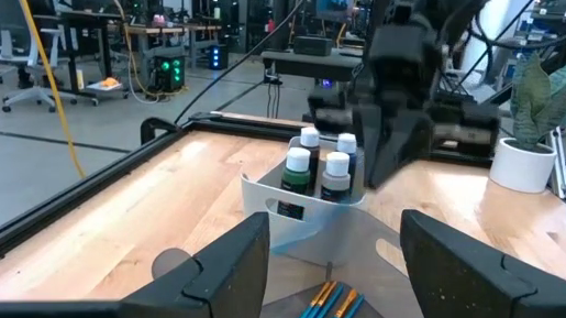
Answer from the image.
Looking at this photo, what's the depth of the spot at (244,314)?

3.1in

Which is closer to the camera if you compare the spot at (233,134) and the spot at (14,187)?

The spot at (233,134)

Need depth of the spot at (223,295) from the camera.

2.6in

